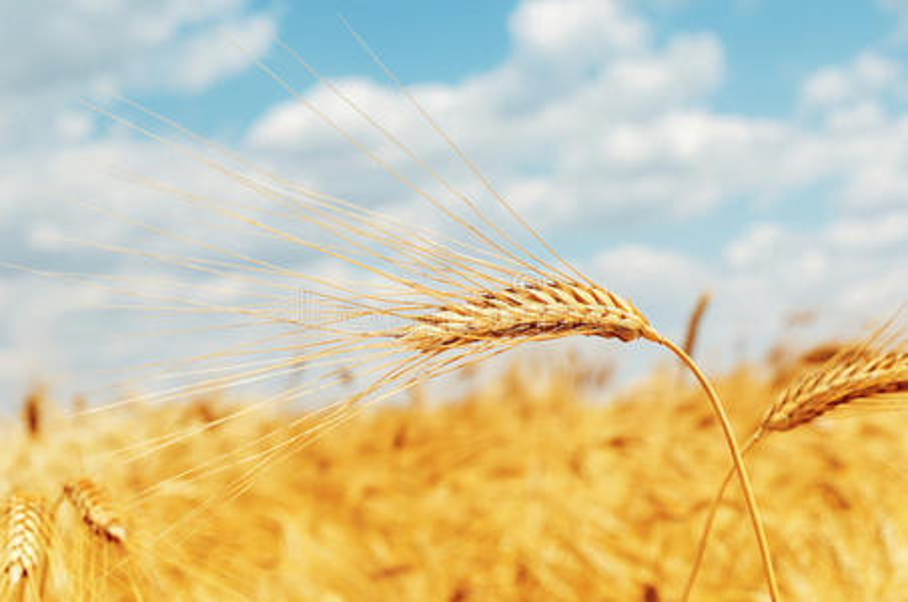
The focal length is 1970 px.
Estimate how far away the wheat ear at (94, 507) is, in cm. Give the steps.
Edge pixels: (72, 479), (124, 544)
Physical size ≈ 2.8 cm
Apparent size = √((124 − 72)² + (544 − 479)²) = 83 px
Distance = focal length × physical size / apparent size = 1970 × 2.8 / 83 = 66.5 cm
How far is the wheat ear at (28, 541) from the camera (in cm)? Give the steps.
Edge pixels: (23, 494), (23, 599)
Physical size ≈ 3.4 cm
Apparent size = 599 − 494 = 105 px
Distance = focal length × physical size / apparent size = 1970 × 3.4 / 105 = 63.8 cm
